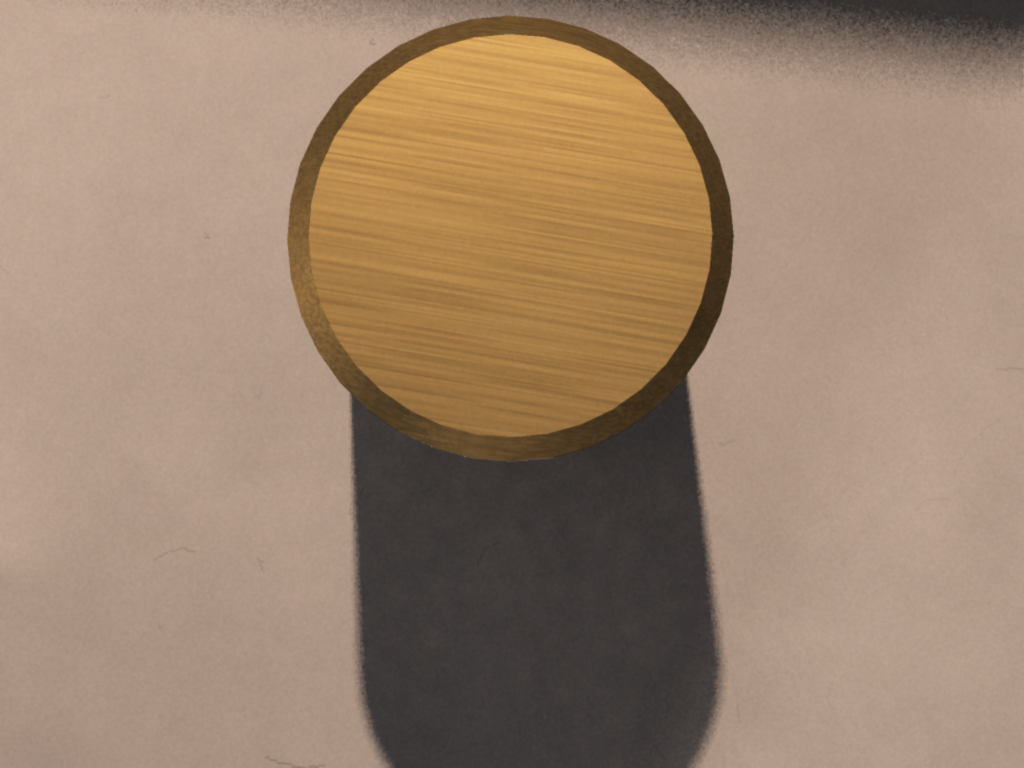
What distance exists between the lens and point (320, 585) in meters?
0.40

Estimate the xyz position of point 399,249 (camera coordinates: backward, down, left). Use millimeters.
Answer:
(-287, -22, 18)

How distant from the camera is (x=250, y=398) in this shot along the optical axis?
39.7 cm

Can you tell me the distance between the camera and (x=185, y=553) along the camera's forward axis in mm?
396

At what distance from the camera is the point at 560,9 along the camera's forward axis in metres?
0.40

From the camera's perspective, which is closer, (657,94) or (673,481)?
(657,94)

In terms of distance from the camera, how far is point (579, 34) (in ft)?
0.95

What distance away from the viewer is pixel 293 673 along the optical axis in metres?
0.40

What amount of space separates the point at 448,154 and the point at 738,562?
147mm

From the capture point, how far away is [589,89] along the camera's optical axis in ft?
0.94

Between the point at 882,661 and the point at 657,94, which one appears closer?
the point at 657,94

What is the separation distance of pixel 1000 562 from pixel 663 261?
151mm

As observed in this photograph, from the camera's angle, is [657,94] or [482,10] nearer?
[657,94]

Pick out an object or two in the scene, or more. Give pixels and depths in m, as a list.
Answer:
- can [510, 238]: 0.287 m

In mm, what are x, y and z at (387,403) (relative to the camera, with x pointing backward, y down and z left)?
(-288, 3, 20)

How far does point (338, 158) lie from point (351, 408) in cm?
11.7

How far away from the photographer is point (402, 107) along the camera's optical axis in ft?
0.94

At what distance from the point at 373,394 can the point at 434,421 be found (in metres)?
0.01
